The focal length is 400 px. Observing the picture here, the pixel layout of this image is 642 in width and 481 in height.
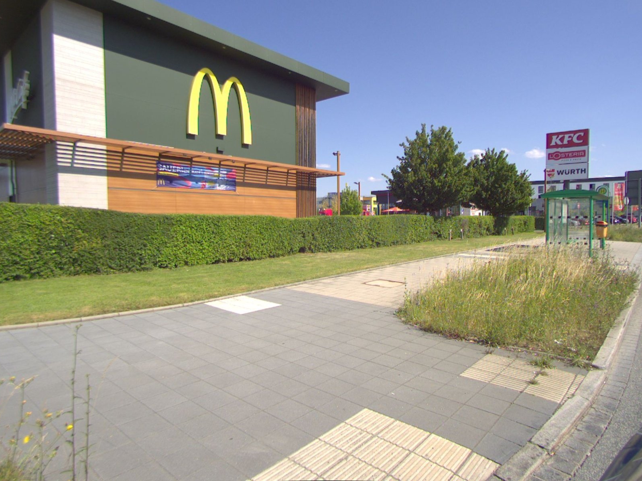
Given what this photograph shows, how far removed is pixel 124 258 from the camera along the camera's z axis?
33.5 feet

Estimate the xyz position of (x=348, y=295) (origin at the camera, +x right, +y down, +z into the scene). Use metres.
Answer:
(0.53, 1.01, 7.69)

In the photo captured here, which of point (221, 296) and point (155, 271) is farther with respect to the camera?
point (155, 271)

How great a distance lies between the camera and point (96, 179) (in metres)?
15.0

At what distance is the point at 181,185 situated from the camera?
57.2ft

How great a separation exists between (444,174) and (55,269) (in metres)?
18.9

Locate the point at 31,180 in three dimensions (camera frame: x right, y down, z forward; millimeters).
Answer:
(-11748, -2354, 16415)

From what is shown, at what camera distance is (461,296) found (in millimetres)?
6351

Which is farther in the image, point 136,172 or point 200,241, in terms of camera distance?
point 136,172

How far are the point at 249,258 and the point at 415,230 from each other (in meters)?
10.6

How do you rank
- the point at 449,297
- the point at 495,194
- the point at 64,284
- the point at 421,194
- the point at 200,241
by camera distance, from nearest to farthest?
the point at 449,297, the point at 64,284, the point at 200,241, the point at 421,194, the point at 495,194

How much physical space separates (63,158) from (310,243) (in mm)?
9149

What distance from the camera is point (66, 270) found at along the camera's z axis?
9.49m

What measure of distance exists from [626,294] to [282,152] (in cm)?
1699

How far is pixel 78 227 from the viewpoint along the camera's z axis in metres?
9.39

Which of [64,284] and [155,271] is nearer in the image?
[64,284]

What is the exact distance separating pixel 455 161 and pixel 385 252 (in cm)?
974

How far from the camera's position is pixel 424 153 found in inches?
890

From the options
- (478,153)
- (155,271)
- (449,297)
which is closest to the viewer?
(449,297)

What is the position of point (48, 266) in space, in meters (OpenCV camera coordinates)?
(-6.18, 0.56, 9.18)

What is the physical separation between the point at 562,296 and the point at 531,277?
2.00 meters

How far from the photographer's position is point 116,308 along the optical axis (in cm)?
637

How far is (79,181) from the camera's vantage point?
47.8 feet
